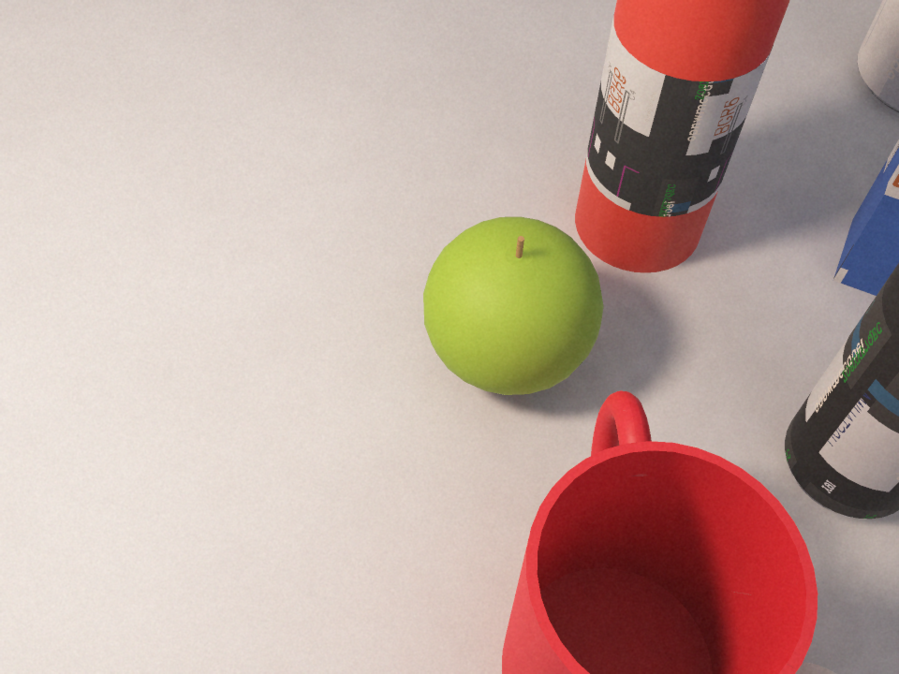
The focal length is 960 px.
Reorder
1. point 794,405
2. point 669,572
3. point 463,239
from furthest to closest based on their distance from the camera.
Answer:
1. point 794,405
2. point 463,239
3. point 669,572

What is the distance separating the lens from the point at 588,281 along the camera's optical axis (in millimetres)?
368

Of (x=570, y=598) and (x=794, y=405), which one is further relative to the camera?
(x=794, y=405)

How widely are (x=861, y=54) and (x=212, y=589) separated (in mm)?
420

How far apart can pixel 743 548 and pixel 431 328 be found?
145 mm

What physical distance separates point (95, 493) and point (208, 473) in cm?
4.4

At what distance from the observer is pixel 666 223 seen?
41.1 centimetres

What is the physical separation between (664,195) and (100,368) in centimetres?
24.8

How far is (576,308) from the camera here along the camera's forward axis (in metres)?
0.360

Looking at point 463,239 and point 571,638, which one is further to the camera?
point 463,239

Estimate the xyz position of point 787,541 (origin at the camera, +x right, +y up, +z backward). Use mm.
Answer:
(94, -57, -265)

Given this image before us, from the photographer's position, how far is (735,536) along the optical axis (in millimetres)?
293

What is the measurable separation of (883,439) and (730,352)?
0.100m

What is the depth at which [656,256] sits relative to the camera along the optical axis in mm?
431

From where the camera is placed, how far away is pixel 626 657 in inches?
13.48

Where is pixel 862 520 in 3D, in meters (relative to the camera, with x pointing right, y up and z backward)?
(0.162, -0.072, -0.377)

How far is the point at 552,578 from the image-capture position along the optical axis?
1.151ft

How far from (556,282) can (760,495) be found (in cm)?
12.0

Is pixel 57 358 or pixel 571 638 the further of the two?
pixel 57 358

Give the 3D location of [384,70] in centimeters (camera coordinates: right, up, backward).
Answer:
(-3.5, 14.2, -51.0)

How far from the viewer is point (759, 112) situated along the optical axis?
49.8cm

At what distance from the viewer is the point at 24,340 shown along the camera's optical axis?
1.362 ft

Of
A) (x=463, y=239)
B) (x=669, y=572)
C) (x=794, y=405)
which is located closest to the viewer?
(x=669, y=572)
